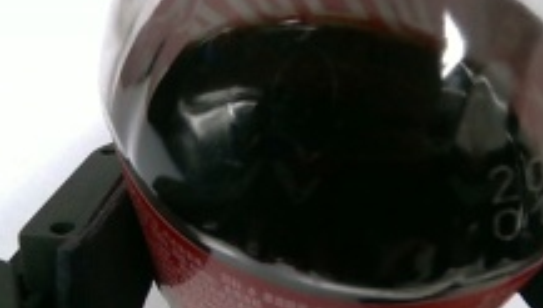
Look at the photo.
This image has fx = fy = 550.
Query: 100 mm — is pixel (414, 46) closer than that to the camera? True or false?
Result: true
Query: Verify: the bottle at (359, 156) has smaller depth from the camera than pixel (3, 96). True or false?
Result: true
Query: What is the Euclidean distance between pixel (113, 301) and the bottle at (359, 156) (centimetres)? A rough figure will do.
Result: Around 5 cm, point to point.
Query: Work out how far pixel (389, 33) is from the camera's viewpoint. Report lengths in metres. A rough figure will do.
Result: I'd say 0.06 m.
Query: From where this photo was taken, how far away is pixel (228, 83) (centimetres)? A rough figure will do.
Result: It's about 6 cm away.
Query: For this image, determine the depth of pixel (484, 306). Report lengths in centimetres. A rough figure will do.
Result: It's 7 cm away.
